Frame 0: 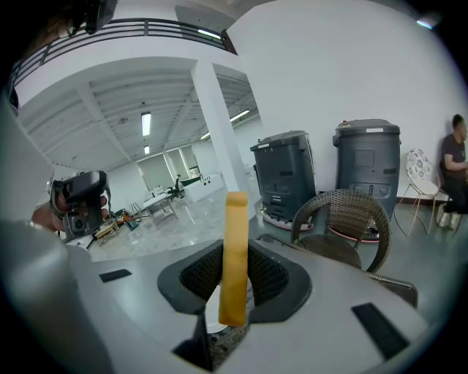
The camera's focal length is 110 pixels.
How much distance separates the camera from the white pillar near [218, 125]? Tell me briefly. 1.17 m from the camera.
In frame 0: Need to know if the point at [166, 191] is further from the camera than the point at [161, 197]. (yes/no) yes
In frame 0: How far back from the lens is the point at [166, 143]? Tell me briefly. 4.18 m or so.
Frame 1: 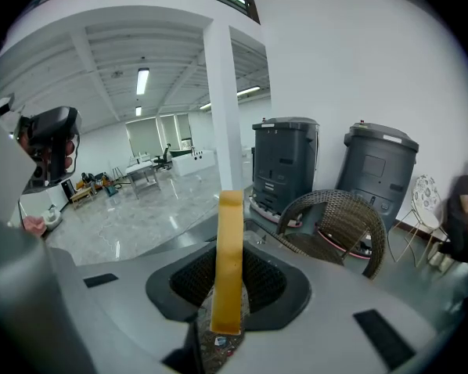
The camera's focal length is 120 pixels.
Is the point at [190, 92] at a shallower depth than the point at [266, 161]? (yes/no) no
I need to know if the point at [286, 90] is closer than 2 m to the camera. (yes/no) yes
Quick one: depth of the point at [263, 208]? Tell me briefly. Roughly 1.30 m from the viewpoint.
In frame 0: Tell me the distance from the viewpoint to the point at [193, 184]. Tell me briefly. About 4.02 m from the camera.
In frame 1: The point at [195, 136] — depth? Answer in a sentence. Its depth is about 5.32 m.
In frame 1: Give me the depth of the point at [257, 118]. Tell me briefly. 4.30 m from the camera.
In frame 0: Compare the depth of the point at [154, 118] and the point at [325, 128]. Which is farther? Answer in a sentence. The point at [154, 118] is farther.
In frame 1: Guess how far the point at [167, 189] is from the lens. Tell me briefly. Maybe 2.87 m.
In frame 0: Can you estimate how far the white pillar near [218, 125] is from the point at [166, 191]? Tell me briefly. 5.29 m or so.
